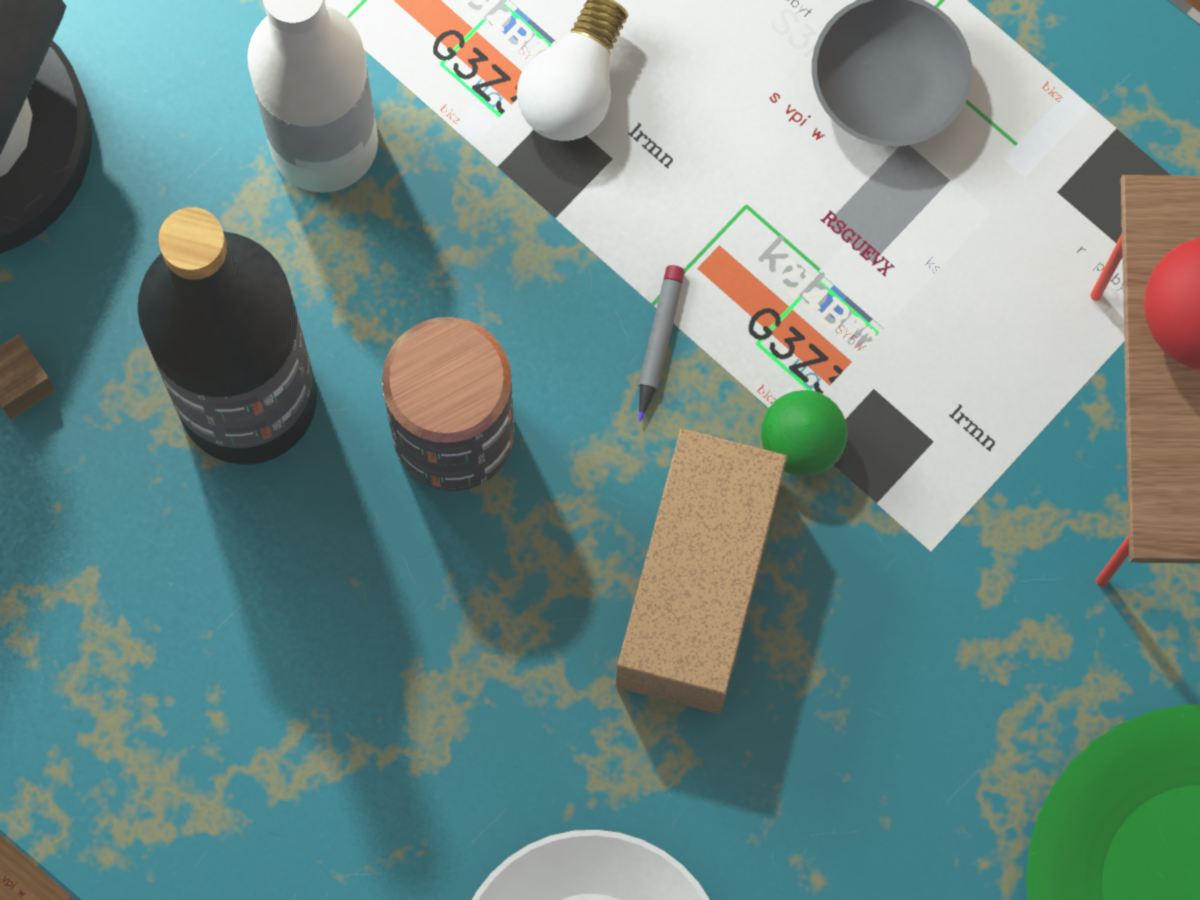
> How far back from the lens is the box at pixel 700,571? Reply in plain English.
Around 1.88 m.
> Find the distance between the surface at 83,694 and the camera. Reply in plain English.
Estimated at 1.93 m.
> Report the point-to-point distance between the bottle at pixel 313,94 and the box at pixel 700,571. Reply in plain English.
roughly 0.32 m
